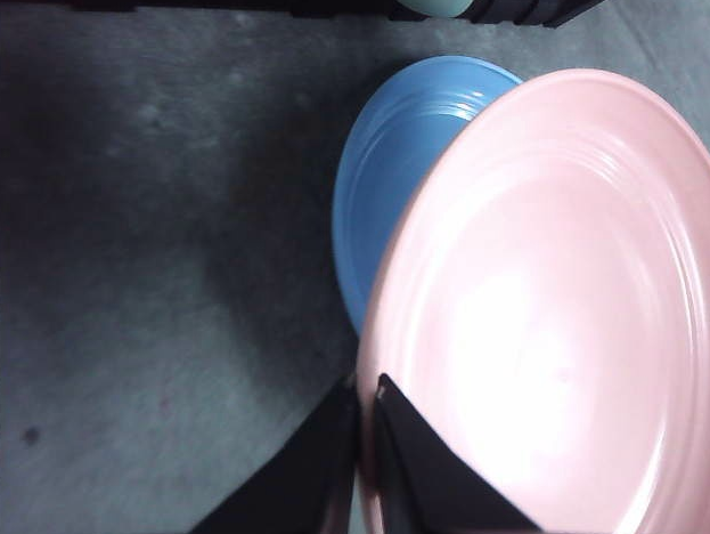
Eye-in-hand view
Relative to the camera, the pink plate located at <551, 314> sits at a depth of 17.7 centimetres.
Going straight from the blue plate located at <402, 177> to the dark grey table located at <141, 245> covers 13.2 centimetres.
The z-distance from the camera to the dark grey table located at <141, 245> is 20.5 centimetres.
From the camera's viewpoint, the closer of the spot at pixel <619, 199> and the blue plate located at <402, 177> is the spot at pixel <619, 199>.
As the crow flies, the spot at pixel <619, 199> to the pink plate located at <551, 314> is 5.6 centimetres.
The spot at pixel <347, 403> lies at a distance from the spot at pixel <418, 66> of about 19.9 centimetres.
